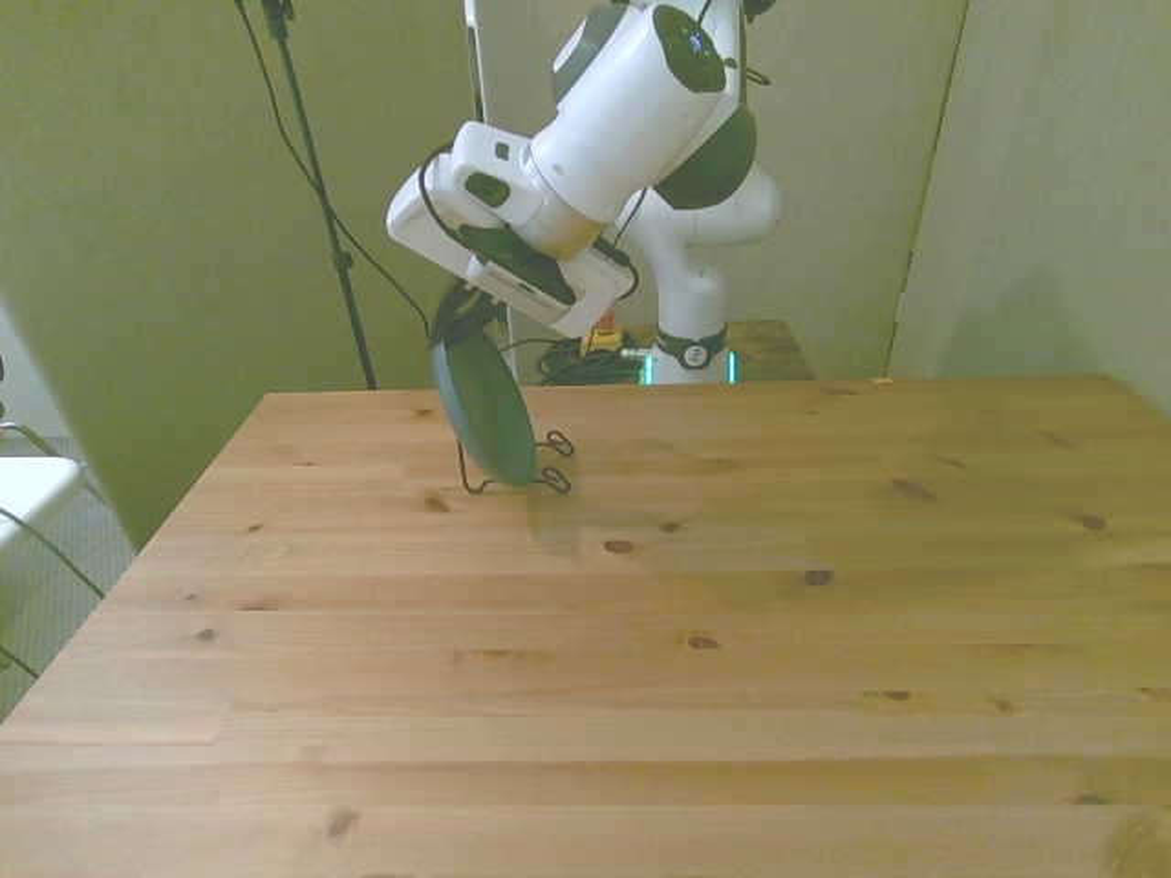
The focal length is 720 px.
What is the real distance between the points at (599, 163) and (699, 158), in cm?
11.4
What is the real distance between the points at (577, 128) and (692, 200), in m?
0.15
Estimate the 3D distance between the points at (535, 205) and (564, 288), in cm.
9.9
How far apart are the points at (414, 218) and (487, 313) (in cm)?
11.4
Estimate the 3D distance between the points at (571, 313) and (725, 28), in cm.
30.5
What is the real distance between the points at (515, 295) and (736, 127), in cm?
22.7
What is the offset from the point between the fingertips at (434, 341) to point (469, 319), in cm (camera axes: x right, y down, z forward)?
3.9, -1.5, -3.4
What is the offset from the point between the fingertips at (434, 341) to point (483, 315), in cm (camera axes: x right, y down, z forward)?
5.2, -1.8, -3.7
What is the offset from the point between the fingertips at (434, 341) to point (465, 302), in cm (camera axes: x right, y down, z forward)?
3.8, -2.7, -4.9
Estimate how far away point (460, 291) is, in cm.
62.6
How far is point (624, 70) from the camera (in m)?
0.47
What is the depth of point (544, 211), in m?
0.54
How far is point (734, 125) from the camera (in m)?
0.58
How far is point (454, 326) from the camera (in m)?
0.66
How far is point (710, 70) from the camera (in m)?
0.48
